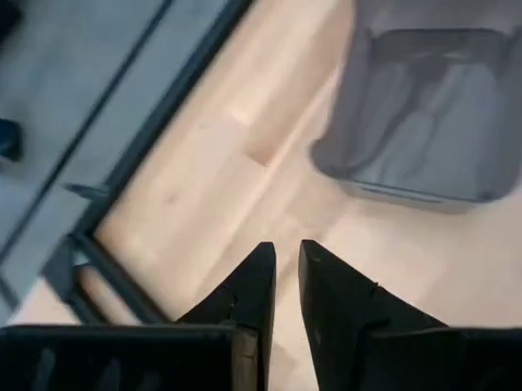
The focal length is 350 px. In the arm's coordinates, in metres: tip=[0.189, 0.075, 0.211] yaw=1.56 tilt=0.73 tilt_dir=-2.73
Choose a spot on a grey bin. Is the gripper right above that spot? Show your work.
Grey bin: pixel (421, 144)
Spot straight below the gripper: (353, 293)
Offset right in the picture ≈ 0.072 m
Offset up in the picture ≈ 0.130 m
Picture right, in the arm's axes = (cos(yaw), sin(yaw)) = (cos(1.56), sin(1.56)) = (0.011, 1.000)
Picture up, in the arm's axes = (-sin(yaw), cos(yaw)) = (-1.000, 0.011)
Move = offset right × picture right + offset up × picture up = 0.072 × (0.011, 1.000) + 0.130 × (-1.000, 0.011) = (-0.129, 0.073) m
Target = tip + move = (0.189, 0.075) + (-0.129, 0.073) = (0.060, 0.148) m
Distance to move = √((-0.129)² + 0.073²) = 0.148 m
Lined up (within 0.02 m)? 0.148 ≥ 0.02, so no
